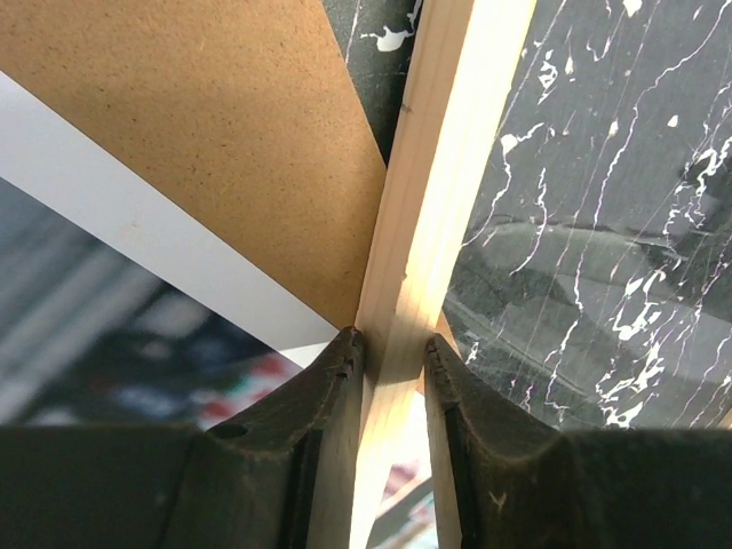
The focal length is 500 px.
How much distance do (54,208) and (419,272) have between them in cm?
8.4

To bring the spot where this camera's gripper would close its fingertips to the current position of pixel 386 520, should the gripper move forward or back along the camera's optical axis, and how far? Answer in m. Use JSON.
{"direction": "forward", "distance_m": 0.076}

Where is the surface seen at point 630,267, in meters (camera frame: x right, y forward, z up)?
(0.109, 0.196, 0.003)

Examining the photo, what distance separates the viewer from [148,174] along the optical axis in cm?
10.8

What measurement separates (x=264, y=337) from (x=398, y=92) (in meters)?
0.076

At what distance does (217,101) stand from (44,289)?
57 mm

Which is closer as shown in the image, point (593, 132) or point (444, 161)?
point (444, 161)

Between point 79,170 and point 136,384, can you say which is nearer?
point 79,170

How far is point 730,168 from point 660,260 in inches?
1.72

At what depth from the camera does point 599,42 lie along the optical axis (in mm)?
133

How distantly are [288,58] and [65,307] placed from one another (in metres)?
0.076

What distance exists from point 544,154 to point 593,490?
13.4 centimetres

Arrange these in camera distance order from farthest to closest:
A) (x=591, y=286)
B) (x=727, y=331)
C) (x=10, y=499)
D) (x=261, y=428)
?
(x=727, y=331), (x=591, y=286), (x=261, y=428), (x=10, y=499)

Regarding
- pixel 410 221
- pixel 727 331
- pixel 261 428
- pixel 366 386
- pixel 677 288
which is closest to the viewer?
pixel 261 428

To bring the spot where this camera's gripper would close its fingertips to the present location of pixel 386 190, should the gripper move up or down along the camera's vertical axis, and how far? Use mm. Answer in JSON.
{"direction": "up", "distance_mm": 41}

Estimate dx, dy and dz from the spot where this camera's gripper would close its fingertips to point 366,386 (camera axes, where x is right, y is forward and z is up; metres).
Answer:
(-0.008, 0.001, -0.014)

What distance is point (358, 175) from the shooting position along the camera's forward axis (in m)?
0.126

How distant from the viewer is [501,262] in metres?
0.167

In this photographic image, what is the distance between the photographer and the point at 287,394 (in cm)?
9.4

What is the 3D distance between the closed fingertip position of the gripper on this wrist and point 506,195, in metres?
0.056

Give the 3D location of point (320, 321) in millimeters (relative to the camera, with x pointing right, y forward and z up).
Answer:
(-13, 149, -14)

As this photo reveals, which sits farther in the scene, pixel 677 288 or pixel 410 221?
pixel 677 288

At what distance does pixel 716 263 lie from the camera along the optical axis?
0.219 m

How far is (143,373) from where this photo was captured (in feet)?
0.445

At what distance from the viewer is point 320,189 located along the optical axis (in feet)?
0.409

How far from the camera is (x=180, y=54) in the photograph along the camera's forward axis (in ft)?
0.320

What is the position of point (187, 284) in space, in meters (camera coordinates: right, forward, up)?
(-0.044, 0.126, -0.002)
